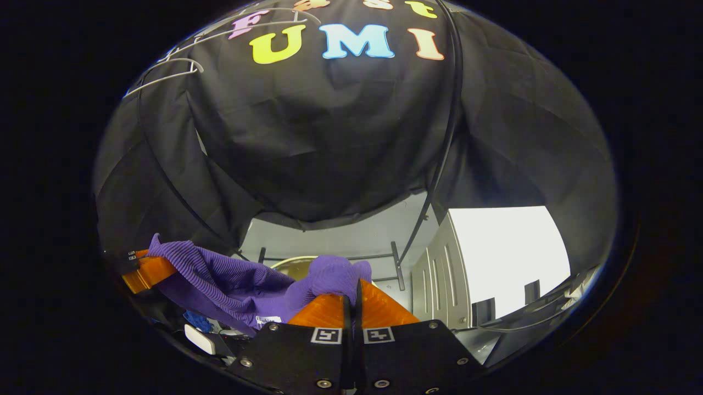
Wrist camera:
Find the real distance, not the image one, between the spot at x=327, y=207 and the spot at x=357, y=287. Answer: about 86.0 cm
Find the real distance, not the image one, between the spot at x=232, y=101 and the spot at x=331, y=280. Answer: about 97.8 cm
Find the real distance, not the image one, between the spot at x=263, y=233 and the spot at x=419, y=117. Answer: about 118.1 cm
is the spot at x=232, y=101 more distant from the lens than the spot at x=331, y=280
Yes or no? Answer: yes
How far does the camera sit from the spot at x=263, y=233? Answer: about 99.4 cm
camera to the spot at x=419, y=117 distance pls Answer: about 75.5 cm
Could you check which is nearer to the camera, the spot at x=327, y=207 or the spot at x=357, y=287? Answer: the spot at x=357, y=287
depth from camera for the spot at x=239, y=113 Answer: about 63.3 cm
